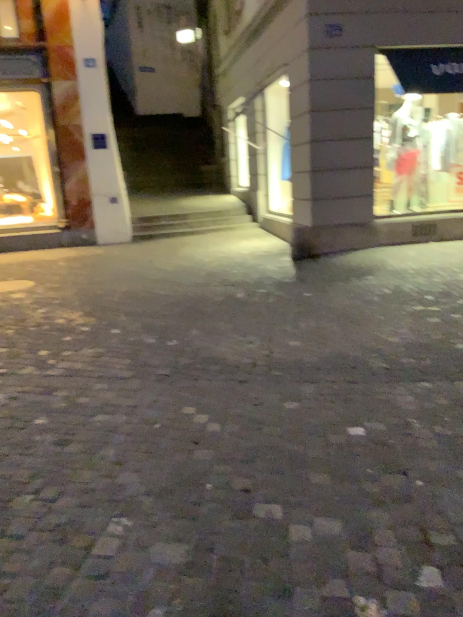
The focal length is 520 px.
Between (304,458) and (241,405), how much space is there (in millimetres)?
658

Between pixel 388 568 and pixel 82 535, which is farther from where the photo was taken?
pixel 82 535

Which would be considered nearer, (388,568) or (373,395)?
(388,568)

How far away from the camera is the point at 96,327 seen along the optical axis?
14.8 feet

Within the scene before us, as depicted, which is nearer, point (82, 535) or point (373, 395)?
point (82, 535)

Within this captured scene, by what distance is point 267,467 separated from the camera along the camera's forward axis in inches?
88.8

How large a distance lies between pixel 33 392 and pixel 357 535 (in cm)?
219

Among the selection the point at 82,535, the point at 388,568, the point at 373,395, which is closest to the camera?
the point at 388,568

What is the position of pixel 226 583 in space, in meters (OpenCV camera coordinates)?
(-0.01, 0.88, 1.62)

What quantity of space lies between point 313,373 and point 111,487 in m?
1.57

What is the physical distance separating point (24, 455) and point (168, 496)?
84cm

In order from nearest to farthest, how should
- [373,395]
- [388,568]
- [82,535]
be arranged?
[388,568], [82,535], [373,395]

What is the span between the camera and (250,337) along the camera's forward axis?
4.06 m

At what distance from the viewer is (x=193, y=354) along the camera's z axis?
377cm

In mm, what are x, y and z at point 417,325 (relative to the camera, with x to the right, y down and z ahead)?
(1480, 188, 4094)

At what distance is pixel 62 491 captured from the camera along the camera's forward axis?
84.6 inches

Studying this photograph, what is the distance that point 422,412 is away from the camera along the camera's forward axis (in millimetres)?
2697

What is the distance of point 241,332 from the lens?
165 inches

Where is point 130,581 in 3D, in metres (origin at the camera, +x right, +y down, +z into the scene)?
(-0.32, 0.89, 1.64)

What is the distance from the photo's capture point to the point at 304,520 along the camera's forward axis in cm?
190

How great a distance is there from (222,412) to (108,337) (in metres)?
1.73

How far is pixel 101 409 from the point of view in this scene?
2928mm

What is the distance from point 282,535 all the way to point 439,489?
0.68 m
